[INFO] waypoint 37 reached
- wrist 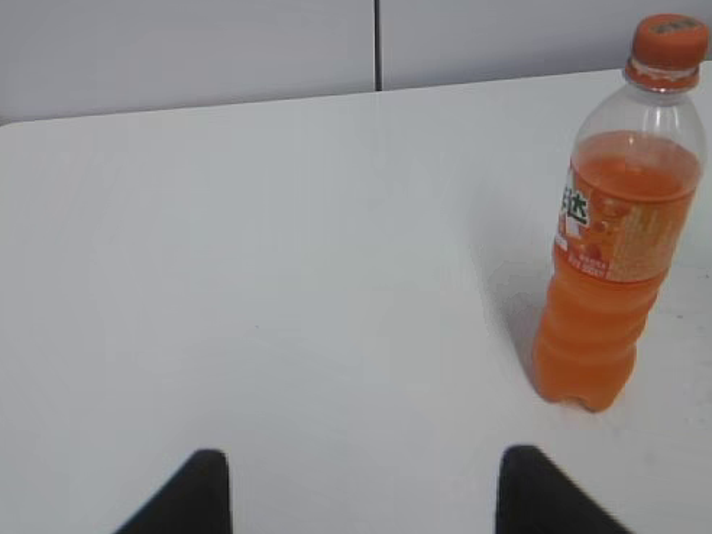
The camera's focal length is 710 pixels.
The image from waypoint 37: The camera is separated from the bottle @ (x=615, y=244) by 348mm.
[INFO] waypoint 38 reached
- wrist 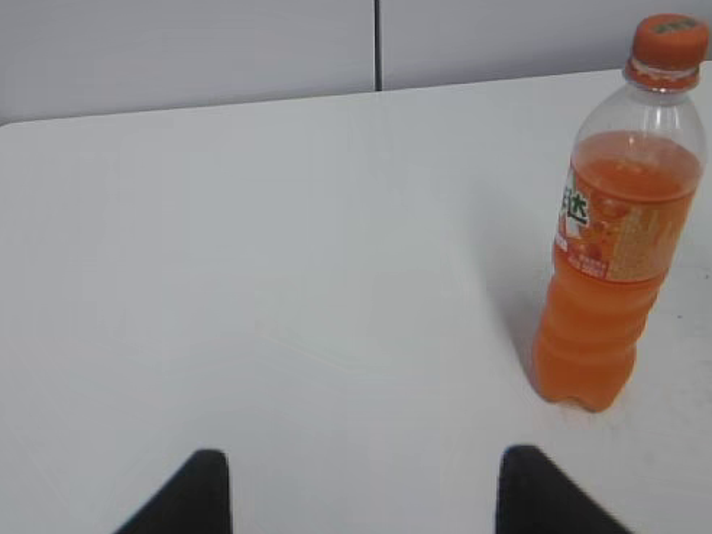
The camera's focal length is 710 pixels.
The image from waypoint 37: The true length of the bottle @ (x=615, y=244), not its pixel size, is 222mm.
